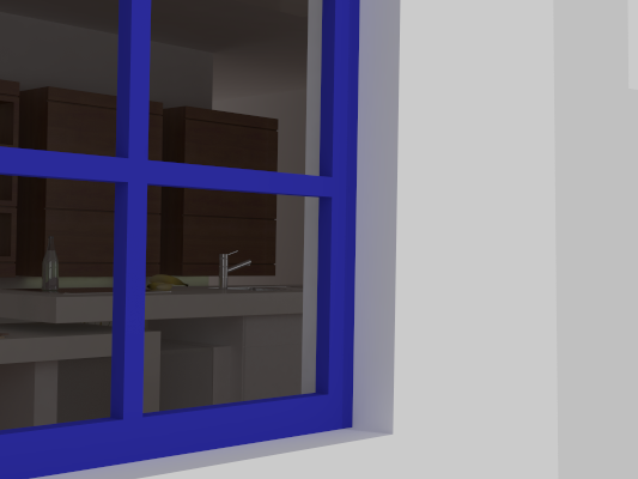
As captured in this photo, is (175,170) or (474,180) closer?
(175,170)

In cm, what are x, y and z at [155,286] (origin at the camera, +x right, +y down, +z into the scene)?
(-76, 22, 495)

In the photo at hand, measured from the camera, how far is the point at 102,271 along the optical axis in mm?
6983

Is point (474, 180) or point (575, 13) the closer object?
point (474, 180)

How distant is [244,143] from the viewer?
7.87 meters

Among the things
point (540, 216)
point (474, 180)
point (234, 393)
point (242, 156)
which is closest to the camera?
point (474, 180)

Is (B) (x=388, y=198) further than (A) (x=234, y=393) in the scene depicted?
No

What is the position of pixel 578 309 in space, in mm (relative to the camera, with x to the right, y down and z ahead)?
(495, 133, 2018)

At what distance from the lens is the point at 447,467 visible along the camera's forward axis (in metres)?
1.72

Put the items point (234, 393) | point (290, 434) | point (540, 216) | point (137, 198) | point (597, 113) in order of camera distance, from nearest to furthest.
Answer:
1. point (137, 198)
2. point (290, 434)
3. point (540, 216)
4. point (597, 113)
5. point (234, 393)

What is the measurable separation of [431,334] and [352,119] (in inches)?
14.4

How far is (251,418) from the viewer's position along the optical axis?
1530 millimetres

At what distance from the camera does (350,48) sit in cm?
168

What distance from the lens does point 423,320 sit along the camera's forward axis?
168 centimetres

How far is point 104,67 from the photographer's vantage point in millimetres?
7428

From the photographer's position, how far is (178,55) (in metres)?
7.89

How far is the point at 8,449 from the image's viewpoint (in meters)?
1.25

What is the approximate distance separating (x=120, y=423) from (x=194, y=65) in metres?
6.85

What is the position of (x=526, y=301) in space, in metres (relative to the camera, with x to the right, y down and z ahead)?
(0.37, 0.11, 1.89)

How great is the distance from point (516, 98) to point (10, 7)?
18.1ft

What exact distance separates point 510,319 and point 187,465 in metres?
0.72

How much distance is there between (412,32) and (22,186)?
562cm

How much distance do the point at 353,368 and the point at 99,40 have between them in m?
6.14
